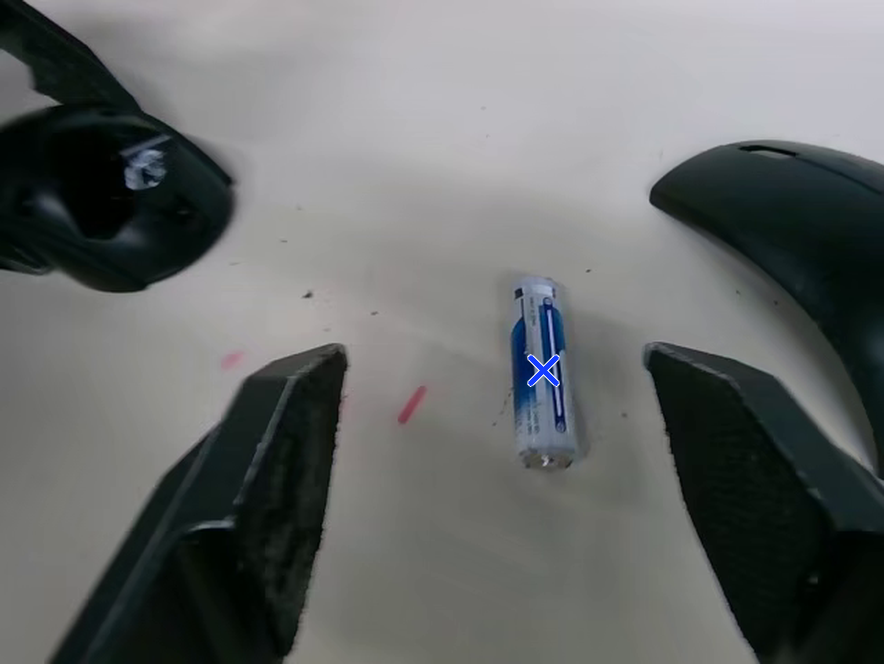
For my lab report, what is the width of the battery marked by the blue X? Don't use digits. Thirteen millimetres.
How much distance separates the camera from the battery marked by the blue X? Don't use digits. One hundred thirty-one millimetres.
